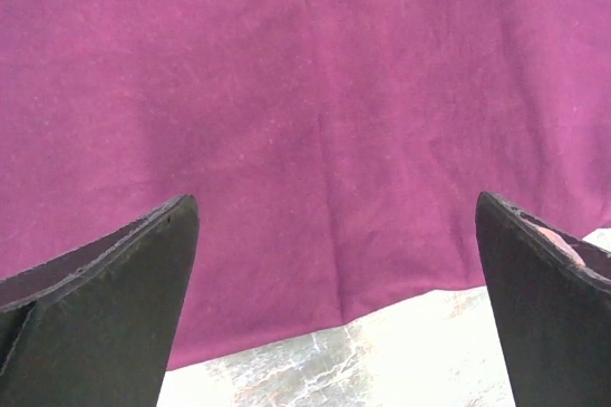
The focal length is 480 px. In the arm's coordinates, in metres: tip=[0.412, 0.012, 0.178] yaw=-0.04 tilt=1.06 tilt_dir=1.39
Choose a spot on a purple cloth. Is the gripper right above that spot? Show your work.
Purple cloth: at (328, 50)
Where the gripper would land: (274, 213)
Error right in the image: about 0.034 m
Error up in the image: about 0.106 m
Image right, in the arm's axes = (cos(yaw), sin(yaw)) = (cos(-0.04), sin(-0.04)) = (0.999, -0.040)
Image up, in the arm's axes = (-sin(yaw), cos(yaw)) = (0.040, 0.999)
Move = error right * image right + error up * image up = 0.034 * (0.999, -0.040) + 0.106 * (0.040, 0.999) = (0.038, 0.105) m
Target = tip + move = (0.412, 0.012) + (0.038, 0.105) = (0.450, 0.117) m
Distance to move = sqrt(0.038^2 + 0.105^2) = 0.112 m
Lined up (within 0.02 m)? 0.112 >= 0.02, so no
